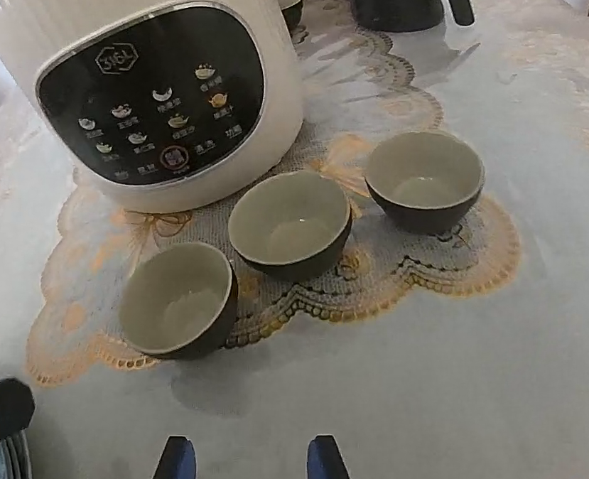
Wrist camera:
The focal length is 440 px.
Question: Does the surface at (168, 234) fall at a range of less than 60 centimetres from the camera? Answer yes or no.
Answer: Yes.

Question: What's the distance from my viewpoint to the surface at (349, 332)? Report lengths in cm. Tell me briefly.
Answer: The surface at (349, 332) appears at a camera distance of 19.8 centimetres.

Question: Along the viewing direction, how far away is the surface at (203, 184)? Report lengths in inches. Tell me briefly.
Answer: The distance from the camera to the surface at (203, 184) is 9.7 inches.

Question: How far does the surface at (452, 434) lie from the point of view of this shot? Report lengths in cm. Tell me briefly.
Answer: Relative to the camera, the surface at (452, 434) sits at a depth of 15.7 centimetres.

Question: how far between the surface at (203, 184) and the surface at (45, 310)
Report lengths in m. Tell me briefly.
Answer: The straight-line distance between the surface at (203, 184) and the surface at (45, 310) is 0.138 metres.

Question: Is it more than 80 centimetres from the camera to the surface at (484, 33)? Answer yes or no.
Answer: No.

